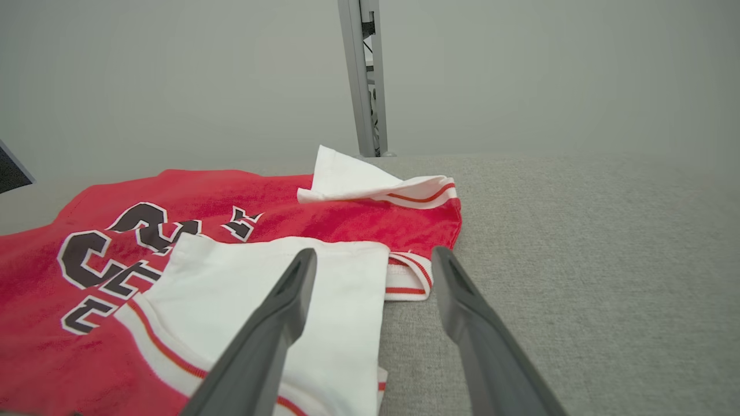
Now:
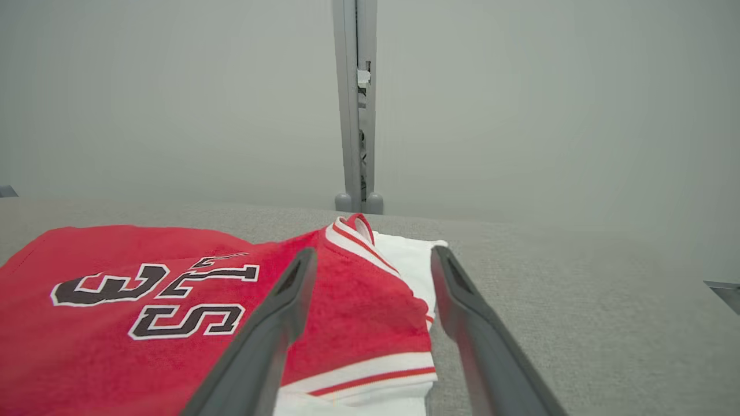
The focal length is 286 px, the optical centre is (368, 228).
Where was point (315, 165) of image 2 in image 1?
[323, 128]
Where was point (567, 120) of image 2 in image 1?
[575, 50]
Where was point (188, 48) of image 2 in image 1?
[188, 21]
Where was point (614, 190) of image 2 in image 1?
[630, 121]
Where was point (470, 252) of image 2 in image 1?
[488, 171]
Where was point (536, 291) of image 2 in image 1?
[557, 192]
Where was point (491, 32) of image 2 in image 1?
out of view
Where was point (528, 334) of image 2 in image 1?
[552, 223]
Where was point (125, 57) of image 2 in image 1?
[129, 39]
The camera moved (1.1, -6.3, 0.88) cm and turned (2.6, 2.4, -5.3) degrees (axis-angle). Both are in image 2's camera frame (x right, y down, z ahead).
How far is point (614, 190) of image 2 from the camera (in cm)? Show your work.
Same point in image 1: (630, 121)
Lens distortion: too large to triangulate
Depth ~ 57.7 cm
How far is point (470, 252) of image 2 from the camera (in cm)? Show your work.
Same point in image 1: (488, 171)
Lens distortion: small
Without the rotation = (488, 171) rotated by (-2.6, -2.4, 5.3) degrees = (477, 196)
Disparity in y = 196 - 252 = -56 px
Pixels from centre = 196 - 228 = -32 px
Depth = (focal length * move down - pixels from centre * move ahead) / disparity = (286 * (-6.3) - (-32) * 0.88) / (-56) = (-1801.8 - (-28.16)) / (-56) = -1773.64 / (-56) = 31.7 cm
